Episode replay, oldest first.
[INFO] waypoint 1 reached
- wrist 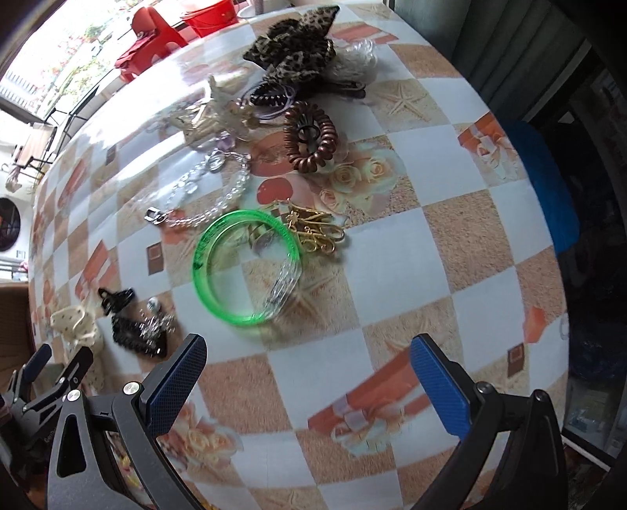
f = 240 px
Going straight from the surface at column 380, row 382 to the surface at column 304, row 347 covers 0.058 m.
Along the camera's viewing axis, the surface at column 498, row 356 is 0.131 m out.
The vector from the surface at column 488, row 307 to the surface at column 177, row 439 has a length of 0.289 m.
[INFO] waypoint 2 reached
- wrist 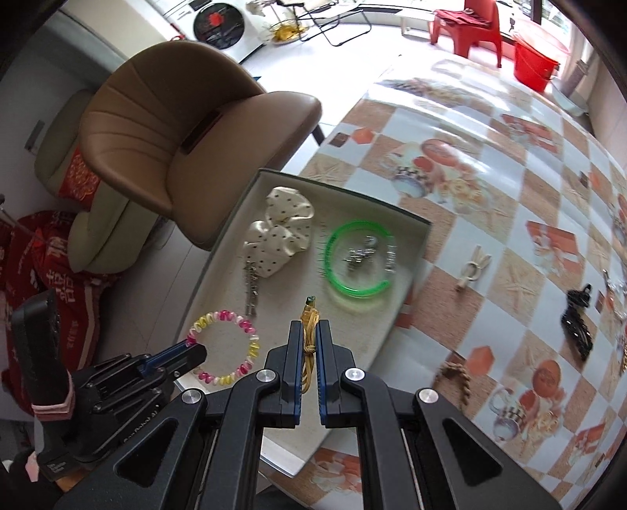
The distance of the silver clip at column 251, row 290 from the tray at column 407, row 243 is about 0.178 m.
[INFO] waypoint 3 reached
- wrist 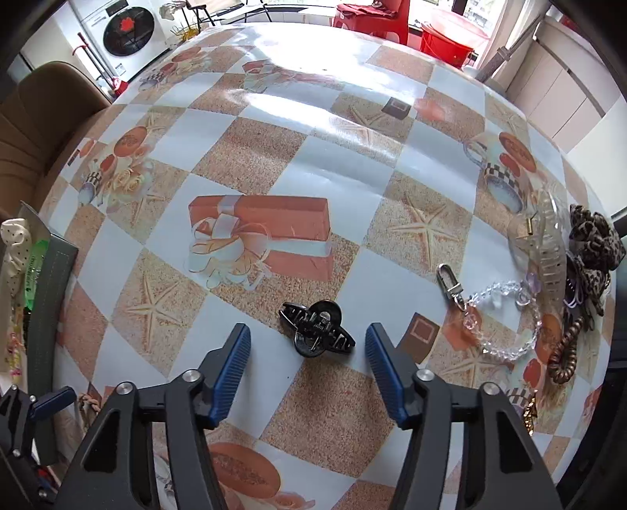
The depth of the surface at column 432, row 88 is 0.166 m.
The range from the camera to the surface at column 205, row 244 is 0.142 m.
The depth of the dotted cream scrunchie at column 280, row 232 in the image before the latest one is 0.237 m.
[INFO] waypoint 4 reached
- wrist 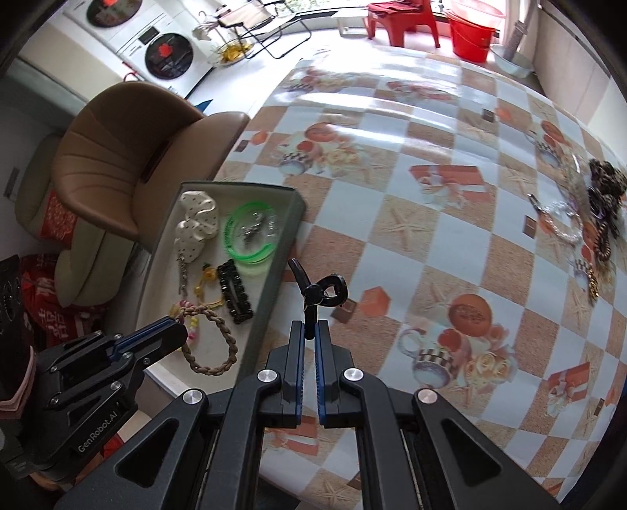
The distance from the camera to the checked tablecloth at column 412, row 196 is 0.249 m.
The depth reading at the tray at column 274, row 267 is 0.256 m.
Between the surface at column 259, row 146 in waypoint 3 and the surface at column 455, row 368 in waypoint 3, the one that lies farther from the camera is the surface at column 259, row 146 in waypoint 3.
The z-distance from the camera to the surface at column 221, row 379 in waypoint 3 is 0.073 m.
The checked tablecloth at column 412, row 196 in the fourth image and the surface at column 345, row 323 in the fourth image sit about 0.161 m from each other.
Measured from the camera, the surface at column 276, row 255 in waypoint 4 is 0.251 m away.
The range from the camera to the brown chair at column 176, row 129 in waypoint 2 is 0.641 m.
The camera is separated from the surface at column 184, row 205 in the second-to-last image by 0.150 m.
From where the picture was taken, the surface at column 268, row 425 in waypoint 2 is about 0.063 m away.
